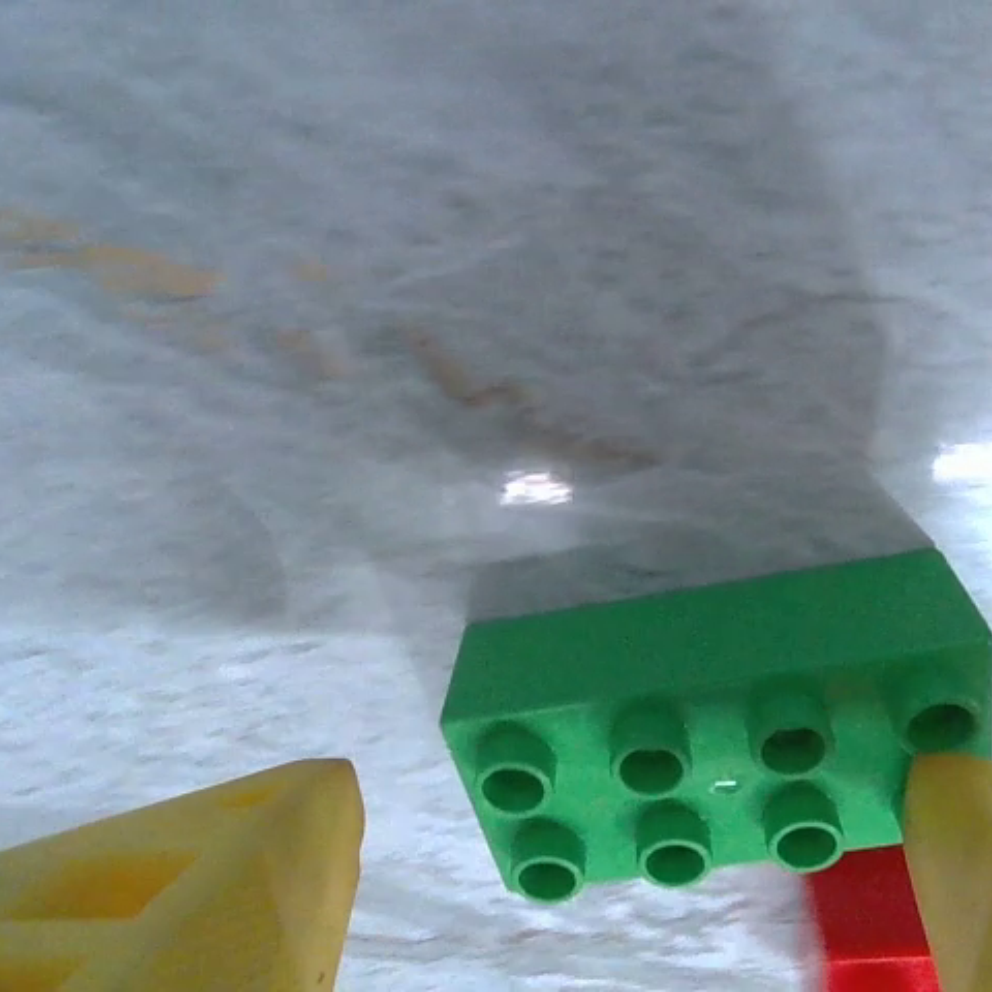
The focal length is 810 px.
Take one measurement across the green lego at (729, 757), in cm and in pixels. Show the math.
Real size: about 3.5 cm
Edge pixels: (702, 588), (746, 861)
Apparent size = sqrt((746 - 702)^2 + (861 - 588)^2) = 277 px
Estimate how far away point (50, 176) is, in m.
0.084
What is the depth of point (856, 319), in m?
0.091
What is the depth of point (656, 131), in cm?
8.2
